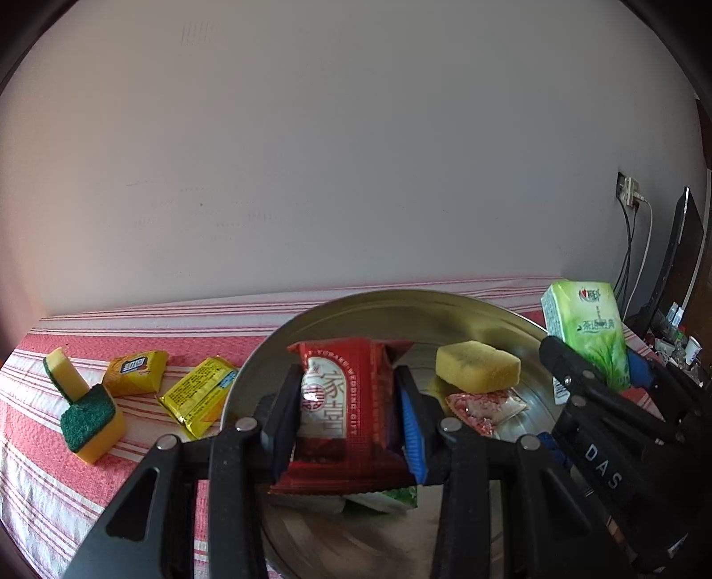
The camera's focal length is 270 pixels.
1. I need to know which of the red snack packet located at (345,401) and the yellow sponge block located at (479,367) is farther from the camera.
the yellow sponge block
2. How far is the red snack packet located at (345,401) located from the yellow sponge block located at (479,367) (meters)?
approx. 0.142 meters
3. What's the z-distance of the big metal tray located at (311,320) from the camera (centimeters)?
approx. 22.0 centimeters
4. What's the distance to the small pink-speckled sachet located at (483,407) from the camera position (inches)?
approx. 7.1 inches
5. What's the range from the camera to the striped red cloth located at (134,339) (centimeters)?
approx. 27.5 centimeters
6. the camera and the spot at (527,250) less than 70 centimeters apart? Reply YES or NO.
YES
